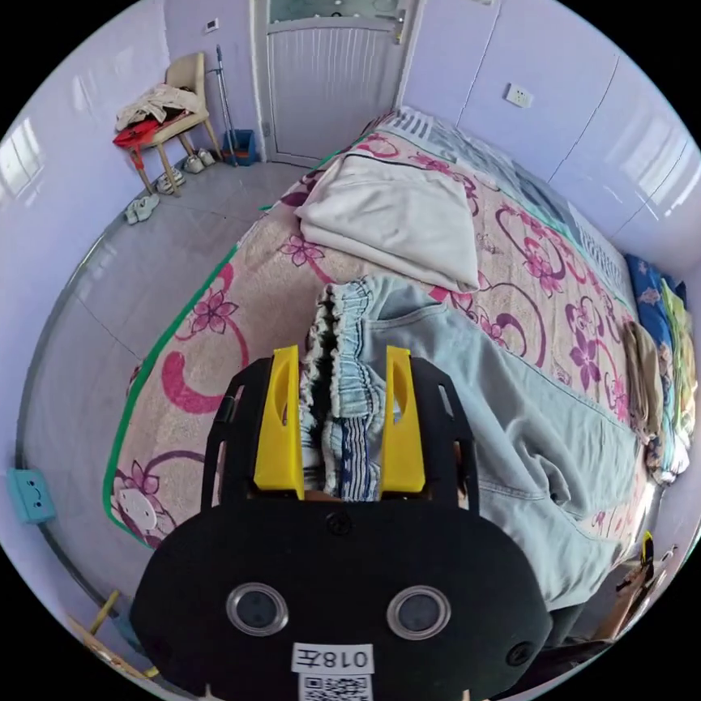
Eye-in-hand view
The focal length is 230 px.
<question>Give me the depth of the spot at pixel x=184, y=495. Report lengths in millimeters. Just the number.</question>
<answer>290</answer>
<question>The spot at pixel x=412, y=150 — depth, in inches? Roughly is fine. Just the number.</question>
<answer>30</answer>
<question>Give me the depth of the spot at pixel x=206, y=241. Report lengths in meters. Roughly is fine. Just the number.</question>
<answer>1.57</answer>
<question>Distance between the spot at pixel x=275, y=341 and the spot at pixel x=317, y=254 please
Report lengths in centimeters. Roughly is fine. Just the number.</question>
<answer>23</answer>
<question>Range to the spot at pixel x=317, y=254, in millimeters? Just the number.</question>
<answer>492</answer>
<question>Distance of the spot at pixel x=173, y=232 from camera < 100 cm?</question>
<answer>No.</answer>
